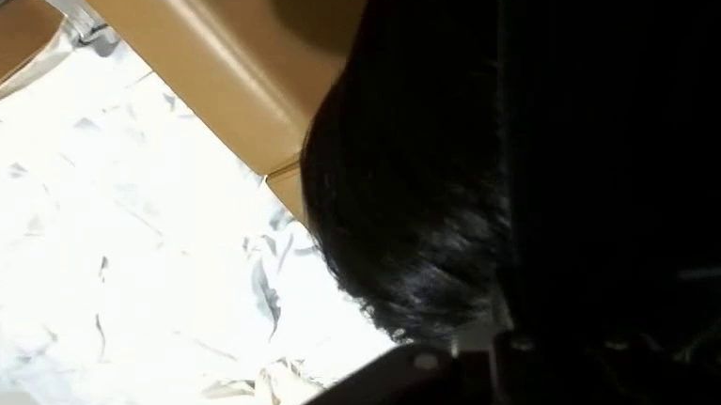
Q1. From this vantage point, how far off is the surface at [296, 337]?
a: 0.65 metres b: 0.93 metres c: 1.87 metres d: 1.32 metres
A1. d

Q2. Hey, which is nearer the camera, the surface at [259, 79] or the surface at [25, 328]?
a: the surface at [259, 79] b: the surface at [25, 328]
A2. a

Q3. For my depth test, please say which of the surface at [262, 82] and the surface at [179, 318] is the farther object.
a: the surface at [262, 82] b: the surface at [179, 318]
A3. b

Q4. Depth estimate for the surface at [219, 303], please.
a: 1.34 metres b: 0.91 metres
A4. a

